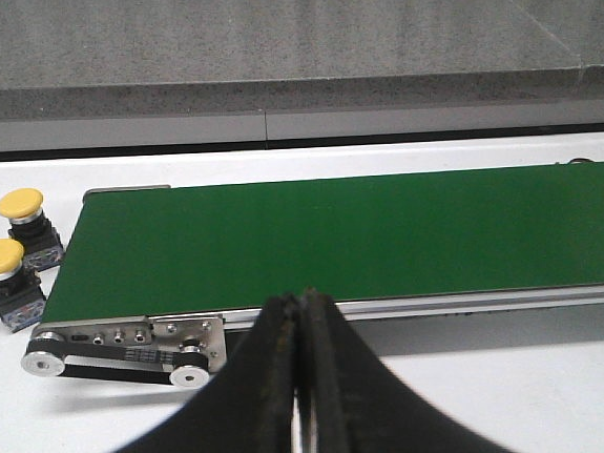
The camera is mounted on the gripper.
Depth to the spot at pixel (3, 272), please. I need it in millimeters. A rough figure will do. Spell it out. Four hundred one millimetres.
Please identify which of the spot at pixel (207, 440) and the spot at pixel (203, 275) is nearest the camera. The spot at pixel (207, 440).
What's the camera depth reading for the spot at pixel (410, 153) (millimeters)? A rough figure will do. Spell it out. Six hundred thirty-seven millimetres.
Distance from the spot at pixel (88, 406) to the spot at pixel (207, 440) (millimeters)? A rough figure will do. Spell it out. Three hundred seventy-six millimetres.
What's the distance between the spot at pixel (203, 275) and the spot at pixel (350, 31) (millimeters)? A rough figure will do. Spell it out. Four hundred forty-six millimetres.
Please report the distance between the lens and the spot at pixel (238, 337). I need it in millimeters. A rough figure will do. Spell it out. Four hundred seventeen millimetres.
